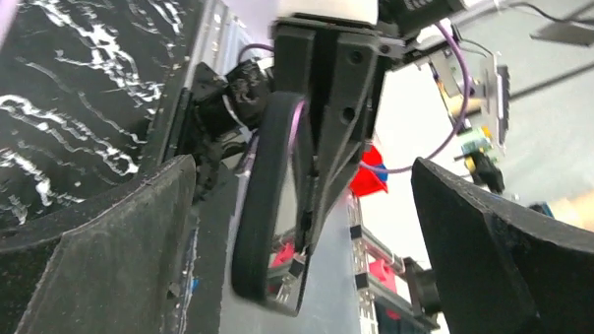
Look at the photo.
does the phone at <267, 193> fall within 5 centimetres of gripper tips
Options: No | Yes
Yes
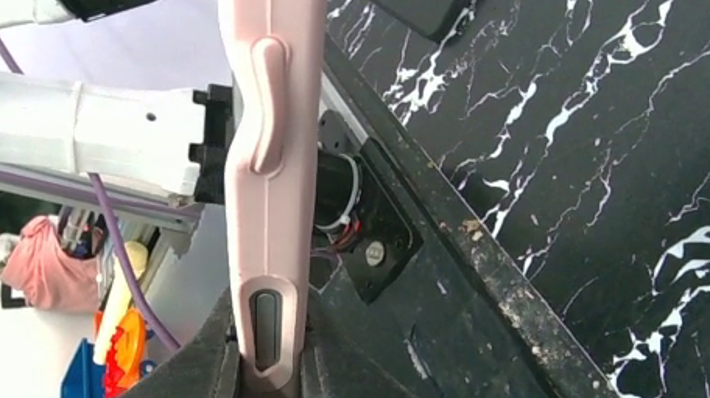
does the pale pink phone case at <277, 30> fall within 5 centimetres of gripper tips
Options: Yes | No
No
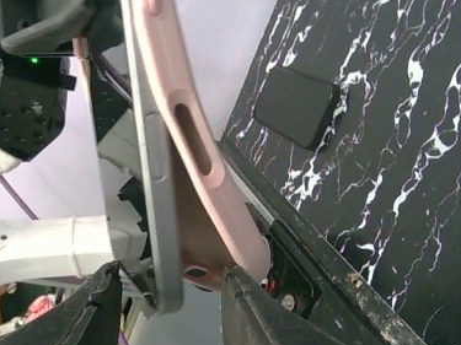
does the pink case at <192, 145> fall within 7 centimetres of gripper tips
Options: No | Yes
Yes
